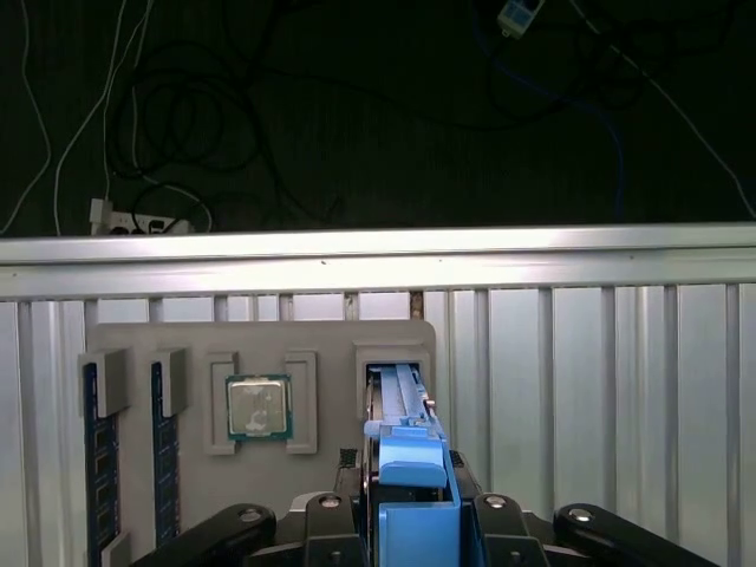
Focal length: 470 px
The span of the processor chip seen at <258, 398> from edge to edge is 34mm.
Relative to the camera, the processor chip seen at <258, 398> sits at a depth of 268mm.
